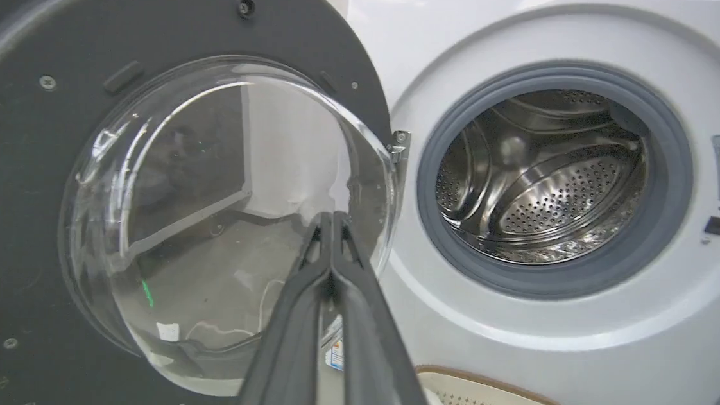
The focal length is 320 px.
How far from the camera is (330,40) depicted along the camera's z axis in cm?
29.1

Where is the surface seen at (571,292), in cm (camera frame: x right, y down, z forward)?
(31.0, 13.4, 47.1)

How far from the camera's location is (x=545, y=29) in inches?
15.08

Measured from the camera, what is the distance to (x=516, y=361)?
517mm

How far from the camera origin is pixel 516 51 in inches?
15.75

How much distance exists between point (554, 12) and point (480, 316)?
0.443 meters

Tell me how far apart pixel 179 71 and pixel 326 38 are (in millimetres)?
140

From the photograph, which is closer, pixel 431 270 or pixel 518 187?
pixel 431 270

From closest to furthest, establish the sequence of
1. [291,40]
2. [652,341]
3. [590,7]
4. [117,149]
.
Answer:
1. [117,149]
2. [291,40]
3. [590,7]
4. [652,341]

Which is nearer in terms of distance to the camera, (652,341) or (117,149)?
(117,149)

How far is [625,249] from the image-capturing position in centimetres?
43.9

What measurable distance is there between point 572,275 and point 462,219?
0.388 metres

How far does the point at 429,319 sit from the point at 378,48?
0.440 m

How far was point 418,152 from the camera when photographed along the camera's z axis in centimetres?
47.9

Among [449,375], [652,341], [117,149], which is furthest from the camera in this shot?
[449,375]

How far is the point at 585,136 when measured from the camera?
67.1 cm

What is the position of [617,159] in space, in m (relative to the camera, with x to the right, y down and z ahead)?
(0.527, -0.088, 0.656)

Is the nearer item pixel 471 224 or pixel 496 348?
pixel 496 348

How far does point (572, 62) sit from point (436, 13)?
0.577ft

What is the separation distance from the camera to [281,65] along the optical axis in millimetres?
258

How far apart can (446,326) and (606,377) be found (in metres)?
0.240

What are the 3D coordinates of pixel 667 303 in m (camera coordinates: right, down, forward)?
(0.419, 0.137, 0.431)

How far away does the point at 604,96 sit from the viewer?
0.383 m
